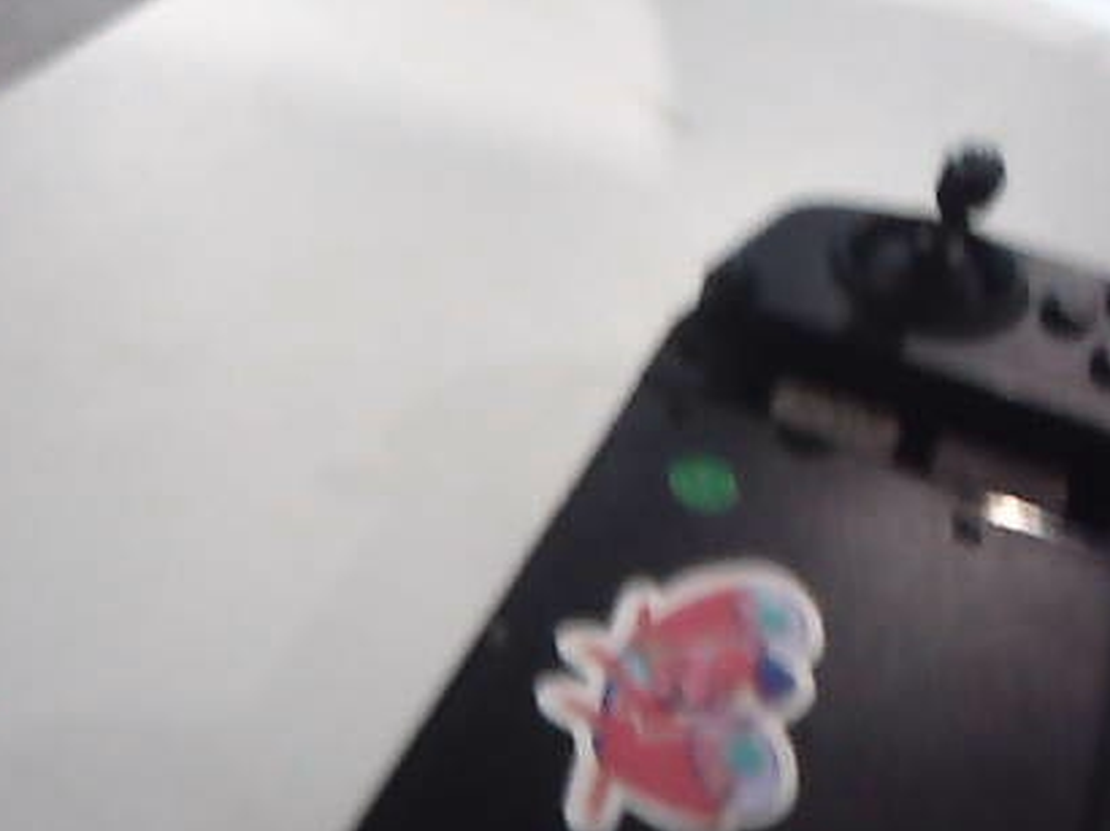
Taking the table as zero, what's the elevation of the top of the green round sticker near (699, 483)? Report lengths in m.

0.028 meters

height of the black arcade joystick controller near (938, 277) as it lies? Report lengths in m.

0.063 meters

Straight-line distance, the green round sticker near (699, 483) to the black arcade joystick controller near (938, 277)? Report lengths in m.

0.055 meters

